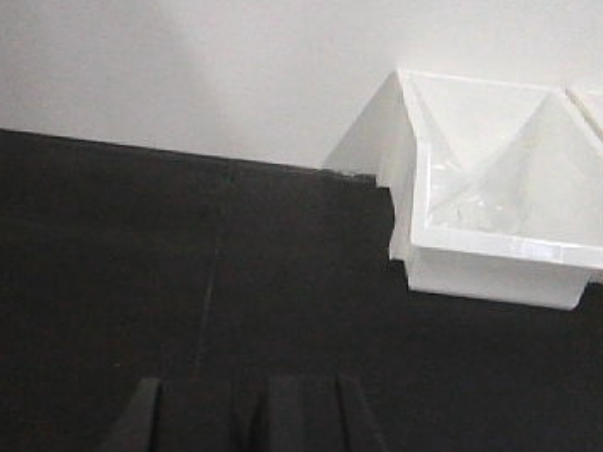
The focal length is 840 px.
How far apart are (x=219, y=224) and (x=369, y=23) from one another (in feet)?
0.749

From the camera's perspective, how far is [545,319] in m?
0.628

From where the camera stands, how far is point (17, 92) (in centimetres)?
78.0

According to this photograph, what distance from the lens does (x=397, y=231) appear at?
26.84 inches

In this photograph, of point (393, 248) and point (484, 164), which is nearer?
point (393, 248)

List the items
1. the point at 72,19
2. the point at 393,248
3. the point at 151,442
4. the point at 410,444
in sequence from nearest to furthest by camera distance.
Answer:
the point at 151,442
the point at 410,444
the point at 393,248
the point at 72,19

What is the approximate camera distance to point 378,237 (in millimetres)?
708

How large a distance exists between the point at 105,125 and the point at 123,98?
0.035m

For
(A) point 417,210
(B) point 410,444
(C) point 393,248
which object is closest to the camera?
(B) point 410,444

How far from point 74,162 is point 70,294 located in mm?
205

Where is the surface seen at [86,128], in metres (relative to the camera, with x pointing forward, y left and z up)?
(0.803, 0.208, 0.095)

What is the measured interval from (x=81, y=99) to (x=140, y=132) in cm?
6.4

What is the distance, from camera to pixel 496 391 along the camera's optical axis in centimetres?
55.5

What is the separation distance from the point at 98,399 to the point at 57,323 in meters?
0.080

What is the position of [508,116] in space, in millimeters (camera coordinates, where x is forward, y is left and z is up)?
(770, -185, 99)

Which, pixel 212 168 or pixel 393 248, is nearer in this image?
pixel 393 248

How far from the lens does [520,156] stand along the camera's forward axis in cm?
76.8

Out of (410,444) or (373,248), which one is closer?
(410,444)

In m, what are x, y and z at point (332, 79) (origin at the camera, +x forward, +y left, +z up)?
(0.780, -0.029, 0.136)

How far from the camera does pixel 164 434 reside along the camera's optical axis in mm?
98

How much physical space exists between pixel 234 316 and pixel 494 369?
179mm

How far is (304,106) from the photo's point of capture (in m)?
0.793

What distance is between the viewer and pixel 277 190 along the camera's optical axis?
761 mm
